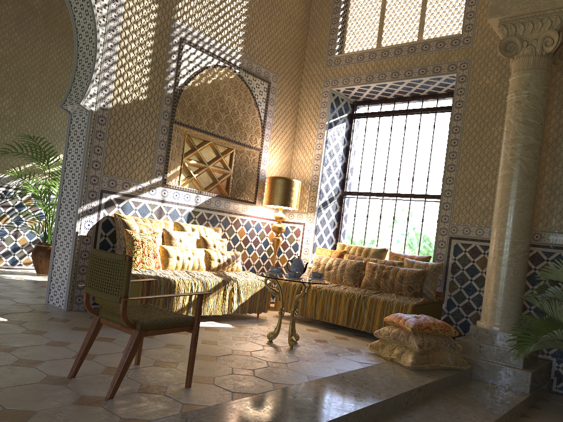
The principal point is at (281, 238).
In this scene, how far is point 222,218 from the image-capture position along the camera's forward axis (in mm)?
9842

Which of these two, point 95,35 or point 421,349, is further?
point 95,35

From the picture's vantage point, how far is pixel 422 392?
5.79 meters

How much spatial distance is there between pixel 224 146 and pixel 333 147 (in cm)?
259

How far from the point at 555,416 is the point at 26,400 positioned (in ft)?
20.7

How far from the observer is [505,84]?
8.50 meters

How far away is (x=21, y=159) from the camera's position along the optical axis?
1159cm

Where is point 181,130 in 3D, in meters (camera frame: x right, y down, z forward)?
(-1.86, -2.01, 9.07)

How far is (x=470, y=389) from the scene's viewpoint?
6571 mm

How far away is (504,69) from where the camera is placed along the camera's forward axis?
28.0 feet

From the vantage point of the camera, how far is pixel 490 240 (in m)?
7.69

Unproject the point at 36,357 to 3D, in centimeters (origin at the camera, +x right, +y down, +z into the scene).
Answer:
(-249, 122, 495)

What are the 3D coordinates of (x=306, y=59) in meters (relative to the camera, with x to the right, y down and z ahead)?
(0.58, -4.16, 11.33)

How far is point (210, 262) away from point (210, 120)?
2.80m

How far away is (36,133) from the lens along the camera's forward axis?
38.7 feet

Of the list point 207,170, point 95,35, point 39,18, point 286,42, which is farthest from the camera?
point 39,18

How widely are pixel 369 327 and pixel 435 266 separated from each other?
1.62 metres

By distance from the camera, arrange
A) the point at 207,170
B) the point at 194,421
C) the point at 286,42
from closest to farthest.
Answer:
the point at 194,421 < the point at 207,170 < the point at 286,42

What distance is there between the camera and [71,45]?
40.2 feet

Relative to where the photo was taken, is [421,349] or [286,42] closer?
[421,349]

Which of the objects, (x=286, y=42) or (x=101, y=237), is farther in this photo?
(x=286, y=42)

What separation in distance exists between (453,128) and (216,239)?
4.86 meters

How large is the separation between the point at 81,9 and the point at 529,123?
710cm
